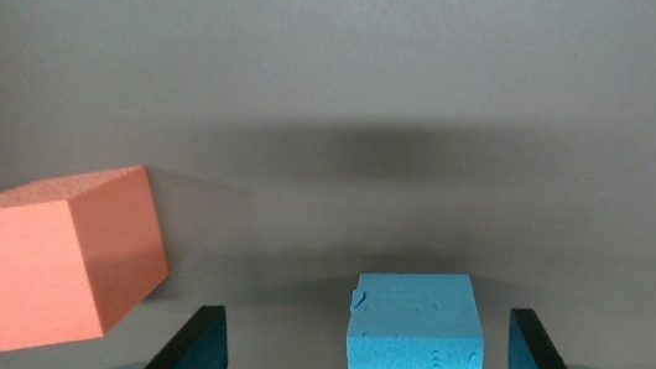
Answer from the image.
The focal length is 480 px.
The orange block at (81, 238) is how far from the camera, in metres? No need to be exact.

0.20

What two moves in the plane normal to the approach direction would put the TCP in line with the orange block at (81, 238), in metres? No need to be exact. Positive means left and up.

(+0.12, +0.02)

